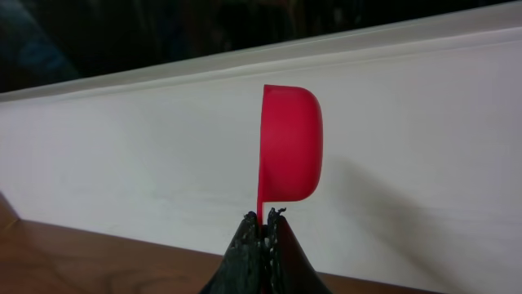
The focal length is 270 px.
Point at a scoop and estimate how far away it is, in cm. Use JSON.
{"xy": [290, 153], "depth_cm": 9.7}
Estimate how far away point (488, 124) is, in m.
0.274
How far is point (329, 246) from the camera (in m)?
0.430
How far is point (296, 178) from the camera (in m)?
0.098
